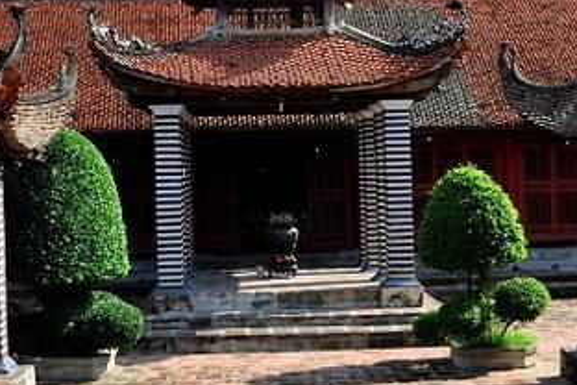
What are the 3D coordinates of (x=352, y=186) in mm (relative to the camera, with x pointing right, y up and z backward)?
(1460, 158, -22296)

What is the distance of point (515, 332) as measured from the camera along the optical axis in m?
14.1

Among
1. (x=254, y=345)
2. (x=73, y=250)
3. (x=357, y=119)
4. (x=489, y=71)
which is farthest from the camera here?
(x=489, y=71)

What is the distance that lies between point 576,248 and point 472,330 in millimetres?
9638

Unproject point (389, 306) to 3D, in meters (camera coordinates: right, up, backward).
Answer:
(1.66, -1.87, -16.17)

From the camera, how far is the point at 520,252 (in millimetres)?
13377

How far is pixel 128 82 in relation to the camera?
15576mm

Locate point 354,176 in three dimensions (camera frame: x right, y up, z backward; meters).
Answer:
(1.51, 0.37, -22.38)

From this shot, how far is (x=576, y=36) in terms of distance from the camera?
24000 millimetres

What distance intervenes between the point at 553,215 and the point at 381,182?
23.3 feet

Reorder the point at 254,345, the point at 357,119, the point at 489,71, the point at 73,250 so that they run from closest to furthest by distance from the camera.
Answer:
the point at 73,250 < the point at 254,345 < the point at 357,119 < the point at 489,71

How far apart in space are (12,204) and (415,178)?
1123 centimetres

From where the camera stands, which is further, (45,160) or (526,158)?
(526,158)

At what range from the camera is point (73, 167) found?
42.8 feet

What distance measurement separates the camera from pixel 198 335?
1532 cm

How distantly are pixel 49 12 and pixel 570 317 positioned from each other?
49.4ft

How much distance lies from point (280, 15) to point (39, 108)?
6456mm

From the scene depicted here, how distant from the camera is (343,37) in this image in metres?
17.6

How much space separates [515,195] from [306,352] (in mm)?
8748

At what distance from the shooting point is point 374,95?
1575 centimetres

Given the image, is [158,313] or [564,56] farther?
[564,56]

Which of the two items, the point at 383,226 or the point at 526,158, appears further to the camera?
the point at 526,158

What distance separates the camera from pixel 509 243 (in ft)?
43.3
